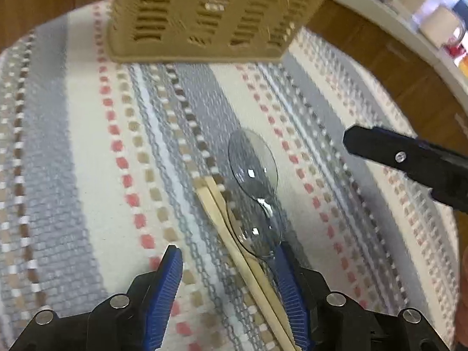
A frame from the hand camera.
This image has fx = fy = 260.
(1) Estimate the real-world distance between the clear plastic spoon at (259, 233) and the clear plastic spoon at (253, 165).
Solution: 4.9 centimetres
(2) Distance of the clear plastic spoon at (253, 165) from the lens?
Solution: 18.5 centimetres
